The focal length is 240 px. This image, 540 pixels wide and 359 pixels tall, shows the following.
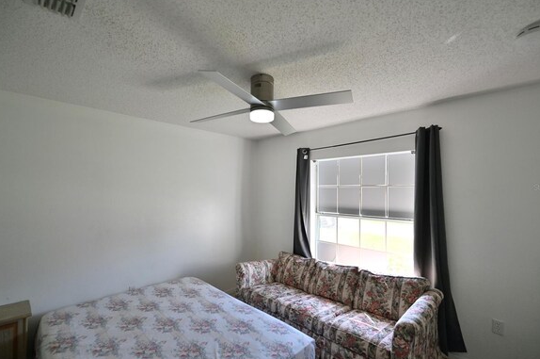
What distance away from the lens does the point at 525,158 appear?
6.71ft

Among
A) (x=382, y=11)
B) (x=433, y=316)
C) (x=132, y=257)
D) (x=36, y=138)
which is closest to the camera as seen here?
(x=382, y=11)

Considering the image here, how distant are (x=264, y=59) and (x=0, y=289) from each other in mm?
2997

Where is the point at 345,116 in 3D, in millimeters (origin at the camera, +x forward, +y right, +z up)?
(2894, 895, 743)

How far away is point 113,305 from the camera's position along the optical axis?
2.19 meters

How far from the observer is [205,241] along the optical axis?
3523 mm

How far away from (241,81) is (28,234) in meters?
2.45

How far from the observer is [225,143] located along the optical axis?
12.6 ft

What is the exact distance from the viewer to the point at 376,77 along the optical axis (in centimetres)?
194

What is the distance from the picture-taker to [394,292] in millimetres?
2299

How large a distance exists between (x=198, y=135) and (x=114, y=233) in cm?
168

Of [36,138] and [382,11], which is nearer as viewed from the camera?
[382,11]

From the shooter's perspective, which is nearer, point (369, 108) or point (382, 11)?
point (382, 11)

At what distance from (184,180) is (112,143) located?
3.17 feet

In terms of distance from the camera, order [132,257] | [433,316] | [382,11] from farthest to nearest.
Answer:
[132,257] > [433,316] > [382,11]

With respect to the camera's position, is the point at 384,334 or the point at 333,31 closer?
the point at 333,31

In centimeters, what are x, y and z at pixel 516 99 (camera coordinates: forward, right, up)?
(211, 209, 68)

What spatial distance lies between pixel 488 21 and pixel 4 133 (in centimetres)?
370

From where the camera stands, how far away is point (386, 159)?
2917 millimetres

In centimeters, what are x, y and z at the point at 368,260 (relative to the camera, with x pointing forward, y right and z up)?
(296, 121, -101)

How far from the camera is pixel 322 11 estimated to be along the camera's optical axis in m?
1.25

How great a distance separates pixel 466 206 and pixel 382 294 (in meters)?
1.15

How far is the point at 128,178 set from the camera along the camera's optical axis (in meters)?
2.86
